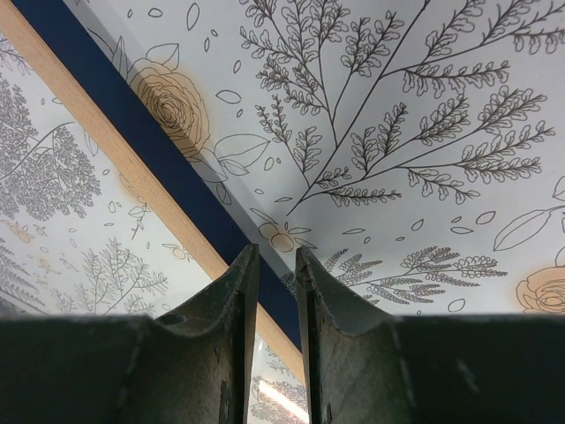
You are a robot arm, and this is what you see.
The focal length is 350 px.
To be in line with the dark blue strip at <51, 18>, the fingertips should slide 8.2 cm left.
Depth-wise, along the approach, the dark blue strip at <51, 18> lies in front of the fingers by 5.6 cm.
